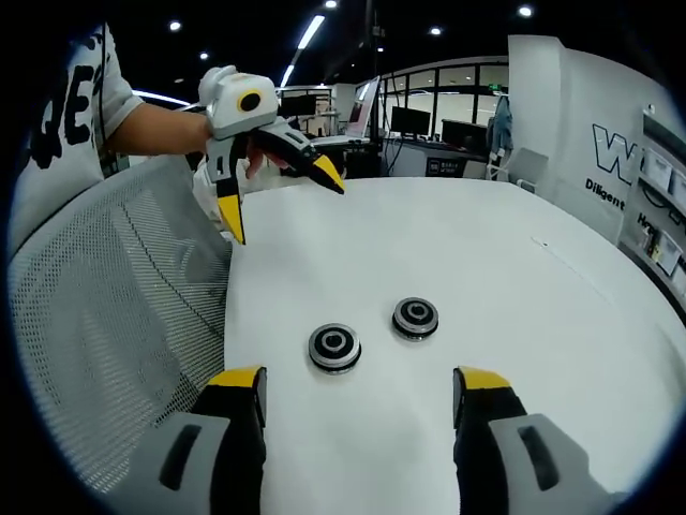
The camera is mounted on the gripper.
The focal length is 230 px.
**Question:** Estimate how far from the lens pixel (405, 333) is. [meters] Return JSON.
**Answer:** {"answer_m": 0.194}

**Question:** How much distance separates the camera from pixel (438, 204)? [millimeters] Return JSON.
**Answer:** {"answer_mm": 502}

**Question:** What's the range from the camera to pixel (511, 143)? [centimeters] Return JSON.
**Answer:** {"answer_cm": 171.0}

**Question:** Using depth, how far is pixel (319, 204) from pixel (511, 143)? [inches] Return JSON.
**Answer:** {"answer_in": 95.7}

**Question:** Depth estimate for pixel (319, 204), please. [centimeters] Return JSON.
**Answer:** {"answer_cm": 47.5}

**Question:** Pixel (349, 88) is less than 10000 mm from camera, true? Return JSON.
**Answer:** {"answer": true}

